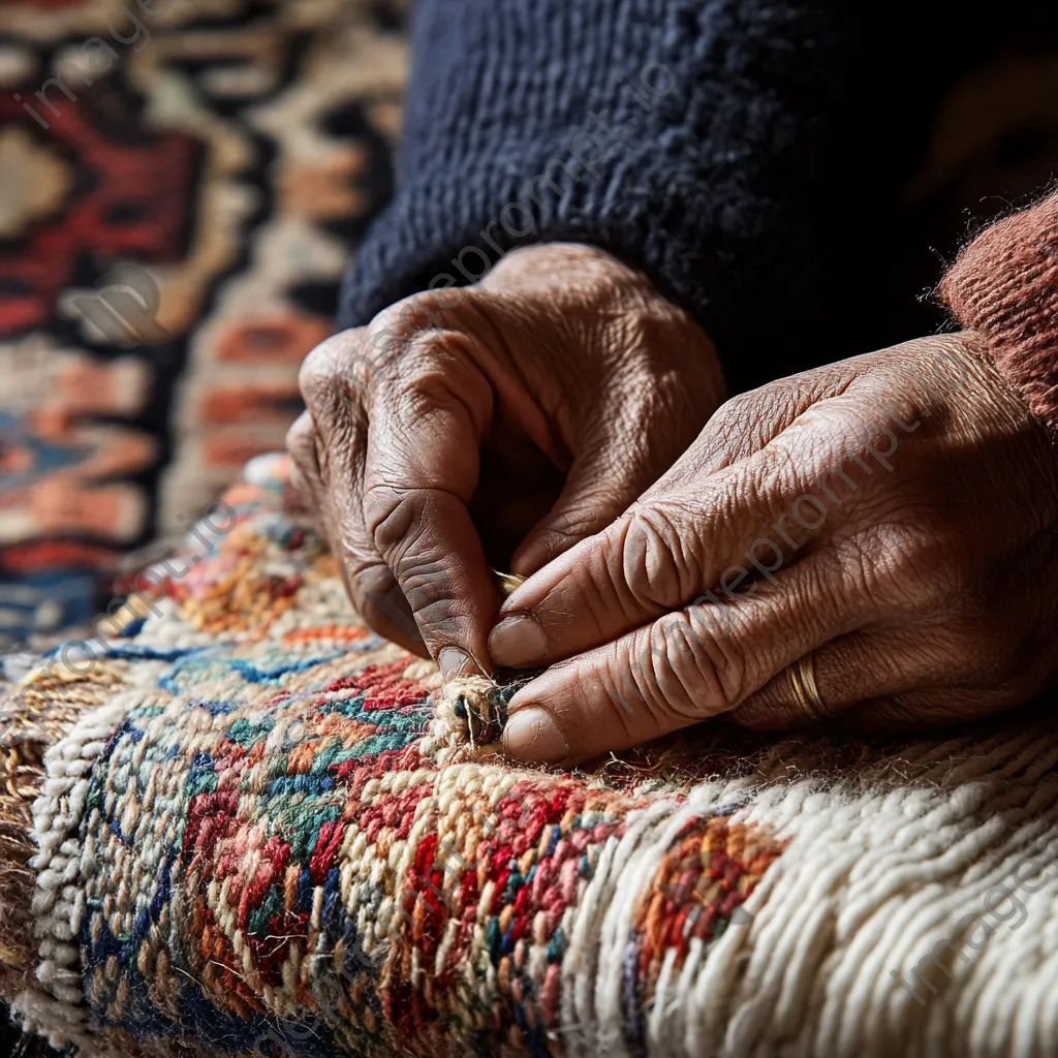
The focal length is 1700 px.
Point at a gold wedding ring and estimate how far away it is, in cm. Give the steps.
Location: (806, 688)
Edges: (799, 659), (817, 720)
Span in the image = sqrt((817 - 799)^2 + (720 - 659)^2) = 64 px
Physical span ≈ 1.3 cm
Depth = focal length * physical span / span in the image = 1700 * 1.3 / 64 = 34.5 cm
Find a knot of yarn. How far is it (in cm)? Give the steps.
Location: (478, 708)
Edges: (449, 729), (527, 677)
Span in the image = sqrt((527 - 449)^2 + (729 - 677)^2) = 94 px
Physical span ≈ 1.9 cm
Depth = focal length * physical span / span in the image = 1700 * 1.9 / 94 = 34.4 cm
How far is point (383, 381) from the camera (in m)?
0.378
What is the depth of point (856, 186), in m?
0.456
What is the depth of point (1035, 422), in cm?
33.5
